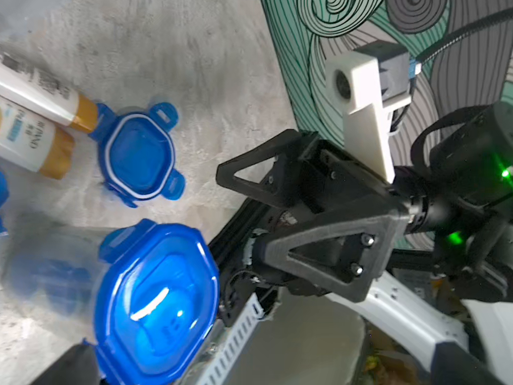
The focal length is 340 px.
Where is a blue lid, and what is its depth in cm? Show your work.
Position in the image: (135, 147)
Opposite edges: (98, 157), (174, 149)
Size in pixels = √((174 - 98)² + (157 - 149)²) = 76 px
Real size ≈ 8.3 cm
Depth = focal length · real size / size in pixels = 340 · 8.3 / 76 = 37.1 cm
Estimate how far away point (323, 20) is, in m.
0.619
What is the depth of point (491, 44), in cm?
52.2
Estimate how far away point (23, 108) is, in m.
0.257
